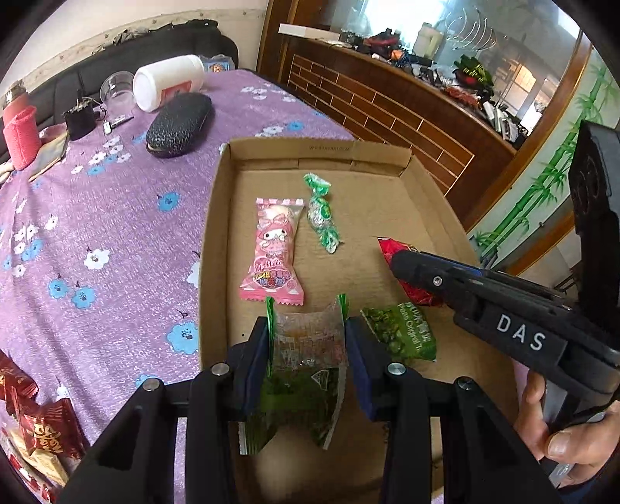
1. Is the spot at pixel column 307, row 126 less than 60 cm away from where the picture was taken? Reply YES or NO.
YES
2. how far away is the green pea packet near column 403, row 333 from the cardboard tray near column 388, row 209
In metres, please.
0.140 m
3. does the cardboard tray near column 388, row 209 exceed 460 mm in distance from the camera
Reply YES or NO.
NO
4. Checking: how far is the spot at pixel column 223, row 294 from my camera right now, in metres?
0.150 m
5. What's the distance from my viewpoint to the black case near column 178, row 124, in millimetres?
212 mm
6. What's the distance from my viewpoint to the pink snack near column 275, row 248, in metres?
0.157 m
